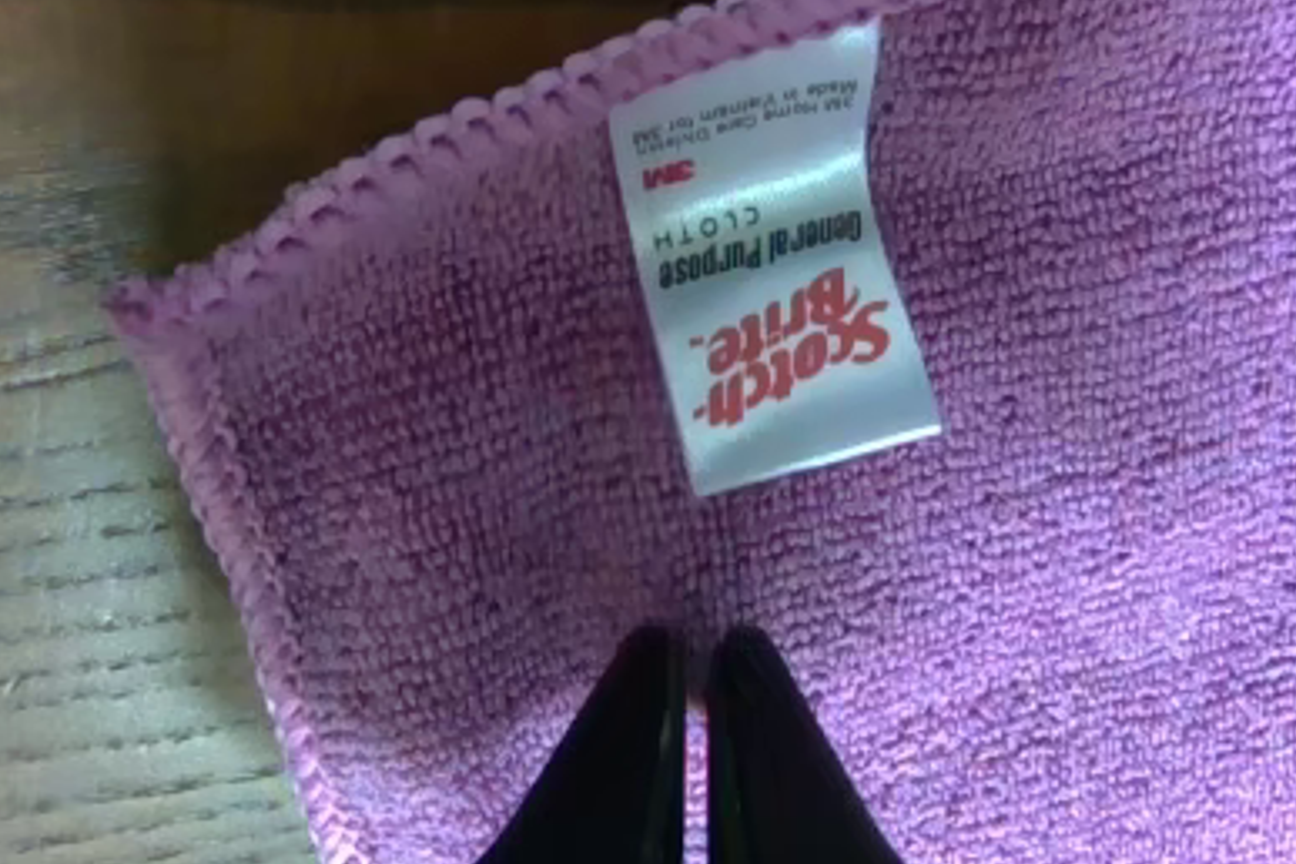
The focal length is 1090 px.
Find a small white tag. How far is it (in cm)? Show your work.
Pixel: (785, 333)
Edge pixels: (739, 60), (819, 464)
Apparent span = √((819 - 739)² + (464 - 60)²) = 412 px
True span ≈ 3.6 cm
Distance from the camera = focal length × true span / apparent span = 1090 × 3.6 / 412 = 9.5 cm
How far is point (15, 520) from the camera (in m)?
0.09
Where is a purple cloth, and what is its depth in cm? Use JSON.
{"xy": [1274, 624], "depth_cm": 11.1}
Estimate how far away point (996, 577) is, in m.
0.10
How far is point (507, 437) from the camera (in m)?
0.09
